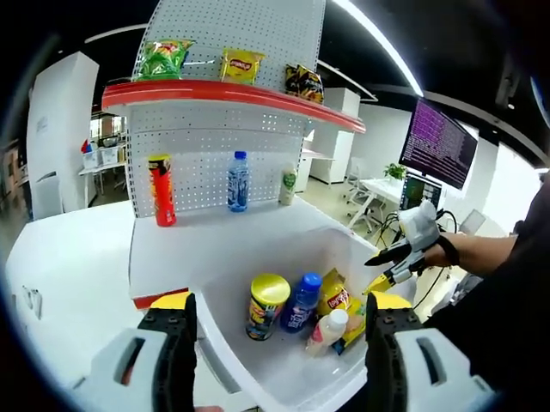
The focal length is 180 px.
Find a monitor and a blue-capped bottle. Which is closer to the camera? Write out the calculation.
Monitor: at (418, 188), depth ≈ 79.8 cm
Blue-capped bottle: at (237, 176), depth ≈ 56.9 cm
Compare the depths: 56.9 < 79.8
Closer: blue-capped bottle
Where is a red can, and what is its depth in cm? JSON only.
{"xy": [159, 163], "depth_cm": 38.9}
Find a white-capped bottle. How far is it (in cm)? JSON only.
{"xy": [329, 330], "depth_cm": 28.6}
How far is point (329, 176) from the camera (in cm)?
444.9
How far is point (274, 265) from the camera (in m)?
0.392
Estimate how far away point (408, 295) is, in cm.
29.3
